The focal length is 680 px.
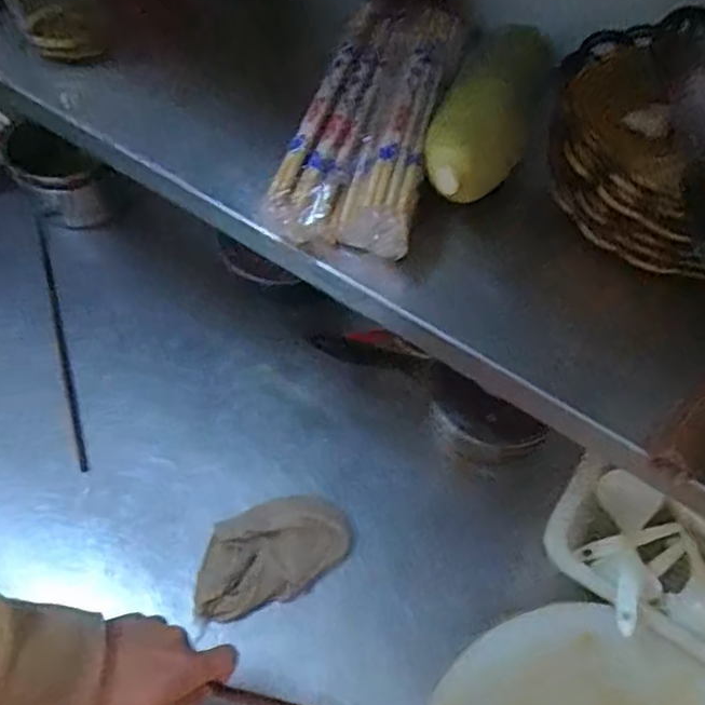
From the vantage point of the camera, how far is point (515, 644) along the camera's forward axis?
665 mm

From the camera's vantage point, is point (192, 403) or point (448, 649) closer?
point (448, 649)

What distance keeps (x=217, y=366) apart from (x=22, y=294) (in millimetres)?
288

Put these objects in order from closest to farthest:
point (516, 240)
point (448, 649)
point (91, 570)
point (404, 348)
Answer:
point (516, 240), point (448, 649), point (91, 570), point (404, 348)

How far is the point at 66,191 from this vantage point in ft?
2.98

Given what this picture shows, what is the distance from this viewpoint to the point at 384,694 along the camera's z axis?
0.64m

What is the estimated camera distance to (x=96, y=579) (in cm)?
74.7

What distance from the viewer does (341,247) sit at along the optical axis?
46.7 centimetres

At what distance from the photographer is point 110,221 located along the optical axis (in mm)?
925

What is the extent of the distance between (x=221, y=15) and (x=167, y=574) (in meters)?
0.62

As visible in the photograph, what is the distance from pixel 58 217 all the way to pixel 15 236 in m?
0.06

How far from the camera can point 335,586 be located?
73.8 cm

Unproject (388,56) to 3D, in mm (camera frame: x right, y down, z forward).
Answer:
(27, -227, 510)

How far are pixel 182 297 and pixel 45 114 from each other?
1.230 ft

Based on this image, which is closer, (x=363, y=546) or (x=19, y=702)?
(x=19, y=702)

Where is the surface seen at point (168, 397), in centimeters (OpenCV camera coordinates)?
(-22.3, 5.5, 85.0)

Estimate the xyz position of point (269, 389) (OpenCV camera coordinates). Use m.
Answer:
(-0.102, 0.045, 0.850)

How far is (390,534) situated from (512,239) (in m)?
0.43

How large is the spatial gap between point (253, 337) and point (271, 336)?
0.03m

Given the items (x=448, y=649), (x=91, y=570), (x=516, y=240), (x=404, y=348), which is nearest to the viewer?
(x=516, y=240)

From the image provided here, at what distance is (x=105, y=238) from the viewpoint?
930 mm

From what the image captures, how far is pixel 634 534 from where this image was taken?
2.440ft
